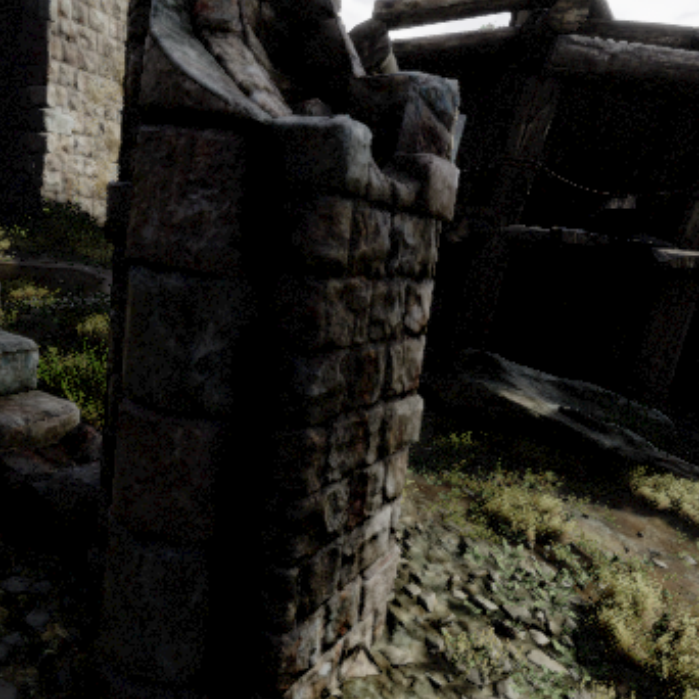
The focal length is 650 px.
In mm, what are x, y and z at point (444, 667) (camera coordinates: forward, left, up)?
(4083, -559, -1948)

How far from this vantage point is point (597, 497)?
688 cm

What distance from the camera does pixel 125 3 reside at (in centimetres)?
1350

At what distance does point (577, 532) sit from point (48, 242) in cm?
1012

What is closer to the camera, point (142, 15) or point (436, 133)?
point (142, 15)

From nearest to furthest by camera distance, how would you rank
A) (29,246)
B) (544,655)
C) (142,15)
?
1. (142,15)
2. (544,655)
3. (29,246)

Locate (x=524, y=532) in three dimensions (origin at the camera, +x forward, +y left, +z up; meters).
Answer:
(5.75, -1.45, -1.56)

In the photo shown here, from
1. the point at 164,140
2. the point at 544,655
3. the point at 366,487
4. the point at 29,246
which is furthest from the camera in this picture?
the point at 29,246

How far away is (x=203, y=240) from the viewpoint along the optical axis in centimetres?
267

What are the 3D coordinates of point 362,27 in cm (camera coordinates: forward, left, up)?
(826, -12, 403)

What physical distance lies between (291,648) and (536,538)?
332 cm

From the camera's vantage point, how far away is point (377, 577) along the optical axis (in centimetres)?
387

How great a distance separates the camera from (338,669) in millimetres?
3653

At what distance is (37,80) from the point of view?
39.6 ft

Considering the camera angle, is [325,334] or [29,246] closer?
[325,334]

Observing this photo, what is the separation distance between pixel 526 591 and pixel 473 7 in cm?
701

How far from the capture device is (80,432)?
487 cm

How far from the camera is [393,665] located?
3.95m

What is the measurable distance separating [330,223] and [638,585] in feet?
13.3

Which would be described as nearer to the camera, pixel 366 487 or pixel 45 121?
pixel 366 487

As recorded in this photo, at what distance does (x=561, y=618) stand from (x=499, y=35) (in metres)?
9.01

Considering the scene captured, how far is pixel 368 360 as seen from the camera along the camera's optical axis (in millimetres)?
3256

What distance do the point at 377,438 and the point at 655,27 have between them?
9.32 m
